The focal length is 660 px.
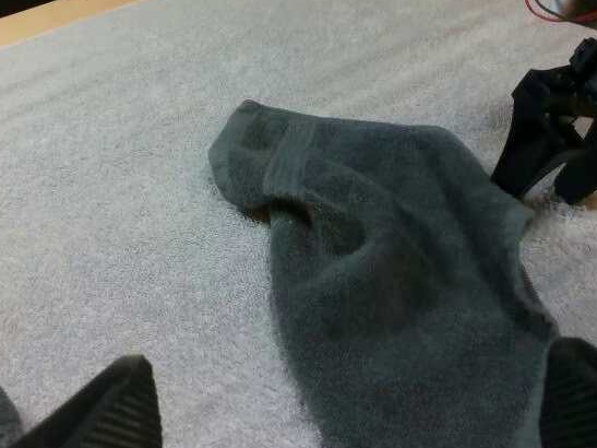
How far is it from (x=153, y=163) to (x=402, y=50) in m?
0.256

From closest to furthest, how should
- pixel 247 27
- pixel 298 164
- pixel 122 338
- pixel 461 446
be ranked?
1. pixel 461 446
2. pixel 122 338
3. pixel 298 164
4. pixel 247 27

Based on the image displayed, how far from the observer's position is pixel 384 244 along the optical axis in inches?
17.67

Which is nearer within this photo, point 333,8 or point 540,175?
point 540,175

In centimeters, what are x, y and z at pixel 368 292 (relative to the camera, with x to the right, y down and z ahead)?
(4.5, 4.4, 42.4)

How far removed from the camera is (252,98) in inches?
22.54

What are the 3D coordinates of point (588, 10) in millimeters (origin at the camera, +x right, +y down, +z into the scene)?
(183, -134, 418)

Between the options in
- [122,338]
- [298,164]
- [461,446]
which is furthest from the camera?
[298,164]

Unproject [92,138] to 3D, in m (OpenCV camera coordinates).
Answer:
(-0.164, -0.068, 0.540)

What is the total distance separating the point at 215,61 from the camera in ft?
1.998

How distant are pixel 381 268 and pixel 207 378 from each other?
132 mm

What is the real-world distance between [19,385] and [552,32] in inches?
21.38

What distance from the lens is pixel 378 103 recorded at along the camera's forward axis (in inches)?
22.16

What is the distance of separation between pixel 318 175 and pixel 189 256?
0.354 feet

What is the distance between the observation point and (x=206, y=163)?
0.518 metres

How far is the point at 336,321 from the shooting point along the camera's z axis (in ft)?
1.344

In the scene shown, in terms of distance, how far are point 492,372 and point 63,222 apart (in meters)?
0.307

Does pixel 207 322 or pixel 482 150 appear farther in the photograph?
pixel 482 150

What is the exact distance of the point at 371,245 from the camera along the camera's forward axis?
0.450m

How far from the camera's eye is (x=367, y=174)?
1.595ft

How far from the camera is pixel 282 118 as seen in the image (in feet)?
1.778

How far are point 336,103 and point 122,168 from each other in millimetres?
184

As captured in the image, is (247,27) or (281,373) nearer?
(281,373)
